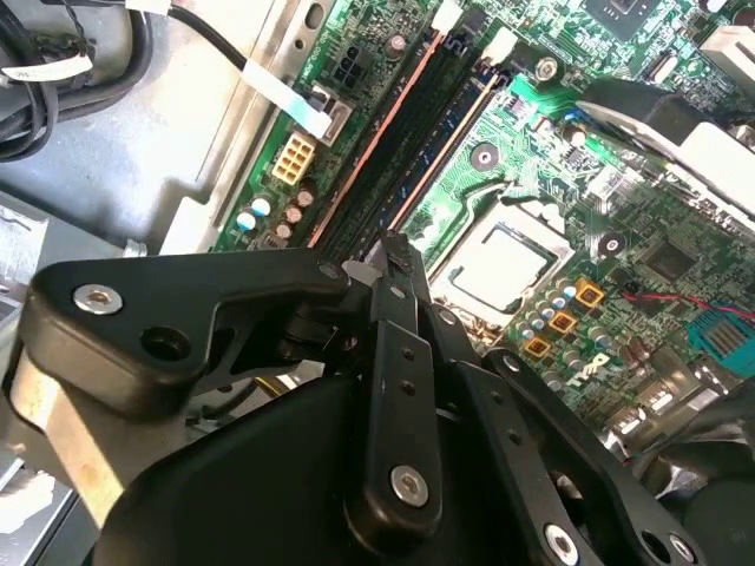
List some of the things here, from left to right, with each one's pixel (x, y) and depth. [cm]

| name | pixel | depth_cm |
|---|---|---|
| black cable | [35, 130] | 17.8 |
| black cable | [84, 101] | 18.8 |
| black cable | [235, 59] | 16.7 |
| black cable | [245, 393] | 27.5 |
| green motherboard | [628, 265] | 21.9 |

